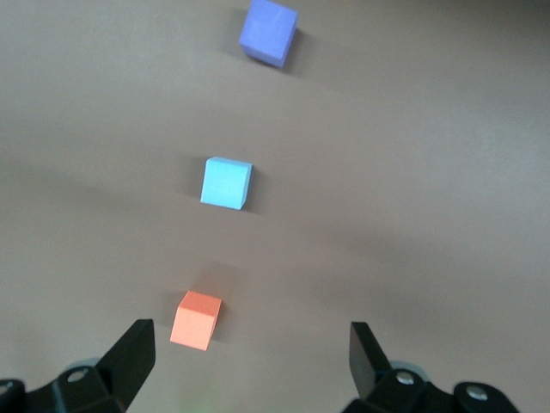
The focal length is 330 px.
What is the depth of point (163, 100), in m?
0.501
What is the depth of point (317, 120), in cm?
50.3
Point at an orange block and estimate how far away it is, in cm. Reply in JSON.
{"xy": [198, 309], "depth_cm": 53.1}
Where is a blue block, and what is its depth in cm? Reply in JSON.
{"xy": [270, 23], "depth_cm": 42.1}
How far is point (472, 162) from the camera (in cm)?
51.1
